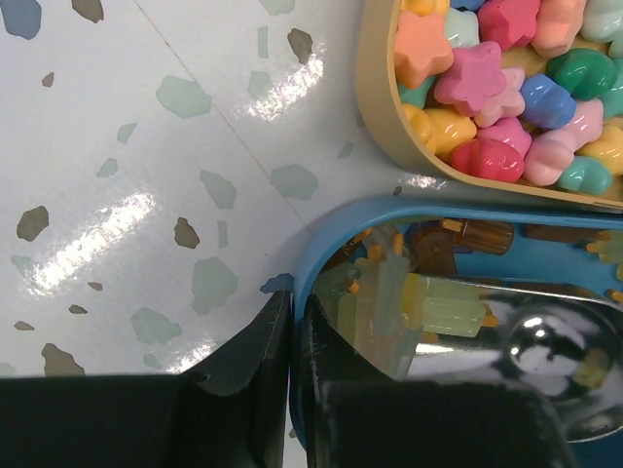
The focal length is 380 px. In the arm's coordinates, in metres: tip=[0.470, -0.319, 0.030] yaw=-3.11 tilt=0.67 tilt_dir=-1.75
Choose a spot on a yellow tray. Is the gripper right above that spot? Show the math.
Yellow tray: pixel (385, 121)
Where the gripper would land: (293, 290)
Gap right in the picture ≈ 0.026 m
Gap up in the picture ≈ 0.065 m
Picture right, in the arm's axes = (cos(yaw), sin(yaw)) = (cos(-3.11), sin(-3.11)) = (-1.000, -0.032)
Picture up, in the arm's axes = (-sin(yaw), cos(yaw)) = (0.032, -1.000)
Move = gap right × picture right + gap up × picture up = 0.026 × (-1.000, -0.032) + 0.065 × (0.032, -1.000) = (-0.024, -0.066) m
Target = tip + move = (0.470, -0.319) + (-0.024, -0.066) = (0.446, -0.385) m
Length of the move = √((-0.024)² + (-0.066)²) = 0.070 m
Lined up (within 0.02 m)? 0.070 ≥ 0.02, so no
